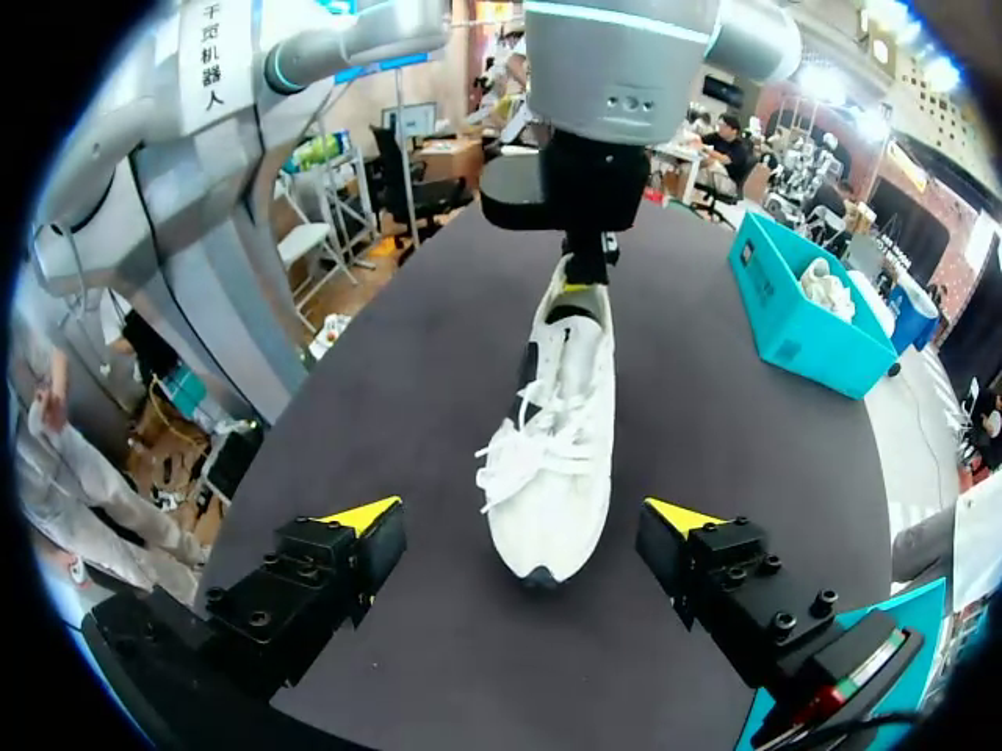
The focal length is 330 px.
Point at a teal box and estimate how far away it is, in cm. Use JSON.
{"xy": [805, 340], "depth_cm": 37.8}
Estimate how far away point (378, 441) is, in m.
0.340
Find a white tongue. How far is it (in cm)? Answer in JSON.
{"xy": [583, 335], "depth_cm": 26.1}
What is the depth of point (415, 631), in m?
0.225
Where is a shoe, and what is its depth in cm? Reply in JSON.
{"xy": [544, 476], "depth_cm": 23.5}
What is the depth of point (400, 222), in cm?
146.1
